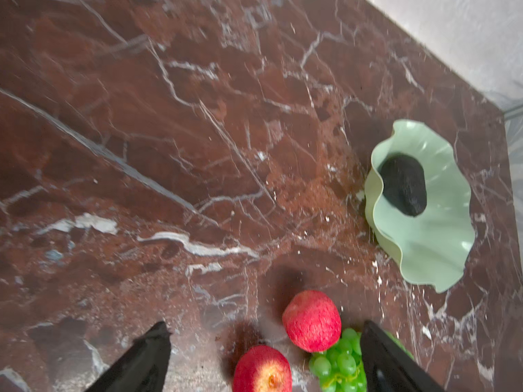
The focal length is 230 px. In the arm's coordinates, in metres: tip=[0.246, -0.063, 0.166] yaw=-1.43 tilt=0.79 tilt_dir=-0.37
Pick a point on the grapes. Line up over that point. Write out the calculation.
Grapes: pixel (339, 369)
Where the gripper would land: (191, 288)
Error right in the picture ≈ 0.148 m
Error up in the picture ≈ -0.082 m
Picture right, in the arm's axes = (cos(yaw), sin(yaw)) = (cos(-1.43), sin(-1.43)) = (0.140, -0.990)
Picture up, in the arm's axes = (-sin(yaw), cos(yaw)) = (0.990, 0.140)
Move = error right * picture right + error up * picture up = 0.148 * (0.140, -0.990) + (-0.082) * (0.990, 0.140) = (-0.060, -0.158) m
Target = tip + move = (0.246, -0.063) + (-0.060, -0.158) = (0.186, -0.221) m
Length of the move = sqrt((-0.060)^2 + (-0.158)^2) = 0.169 m
Lined up before moving (within 0.02 m)? 0.169 >= 0.02, so no
